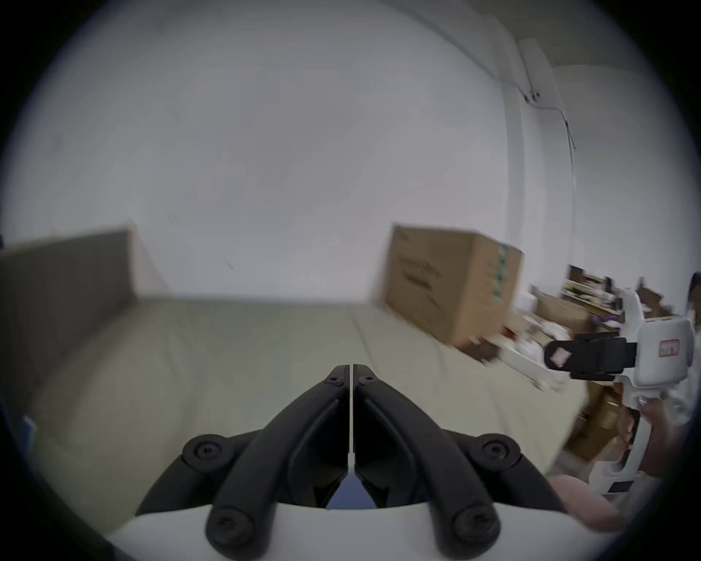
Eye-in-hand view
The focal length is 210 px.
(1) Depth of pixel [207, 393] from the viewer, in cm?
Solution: 37.8
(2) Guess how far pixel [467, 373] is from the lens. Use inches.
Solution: 24.3
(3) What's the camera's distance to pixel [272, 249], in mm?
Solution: 1024
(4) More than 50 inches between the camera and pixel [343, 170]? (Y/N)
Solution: N
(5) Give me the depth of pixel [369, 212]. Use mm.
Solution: 1181
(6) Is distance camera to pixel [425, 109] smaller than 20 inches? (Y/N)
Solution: N
